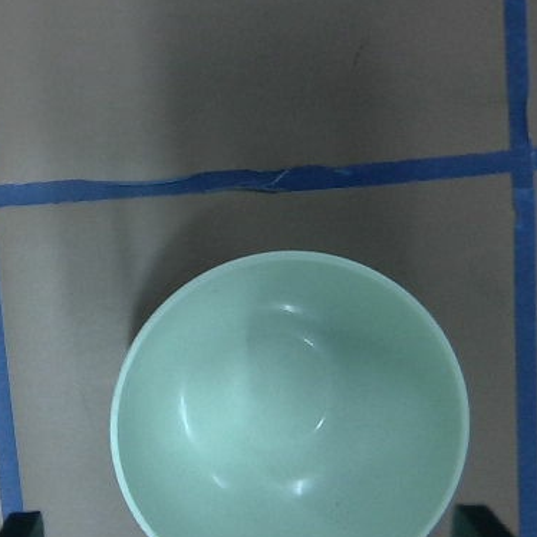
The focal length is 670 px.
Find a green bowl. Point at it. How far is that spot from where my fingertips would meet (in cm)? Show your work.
Where the fingertips would meet: at (243, 522), depth ≈ 16.0 cm
Green bowl: at (292, 407), depth ≈ 30.1 cm
Ahead = object depth - fingertip depth = 30.1 - 16.0 = 14.1 cm
Right of the fingertips ≈ 3.3 cm
Down from the fingertips ≈ -0.2 cm
Total distance = sqrt(ahead^2 + right^2 + down^2) = sqrt(14.1^2 + 3.3^2 + (-0.2)^2) = 14.5 cm
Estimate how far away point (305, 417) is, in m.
0.301
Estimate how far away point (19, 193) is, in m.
0.291
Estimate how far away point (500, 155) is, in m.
0.293
